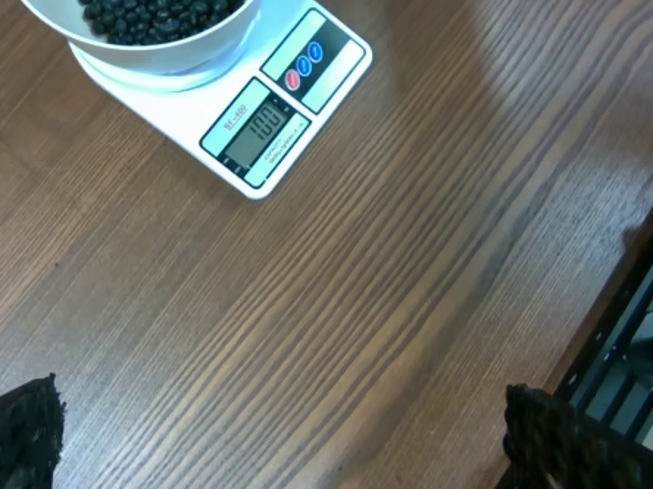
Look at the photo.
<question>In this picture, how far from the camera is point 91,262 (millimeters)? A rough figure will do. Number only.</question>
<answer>332</answer>
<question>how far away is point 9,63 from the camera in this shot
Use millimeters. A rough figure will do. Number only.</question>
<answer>344</answer>
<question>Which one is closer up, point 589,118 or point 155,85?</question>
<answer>point 155,85</answer>
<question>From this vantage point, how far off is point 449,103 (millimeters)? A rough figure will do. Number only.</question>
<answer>381</answer>
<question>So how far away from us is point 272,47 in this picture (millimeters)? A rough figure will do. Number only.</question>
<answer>348</answer>
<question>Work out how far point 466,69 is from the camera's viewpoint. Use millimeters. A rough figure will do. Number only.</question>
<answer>387</answer>
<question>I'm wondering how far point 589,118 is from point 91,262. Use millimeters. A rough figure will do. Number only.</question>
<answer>400</answer>
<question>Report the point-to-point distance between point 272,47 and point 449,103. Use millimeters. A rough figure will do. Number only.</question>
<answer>144</answer>
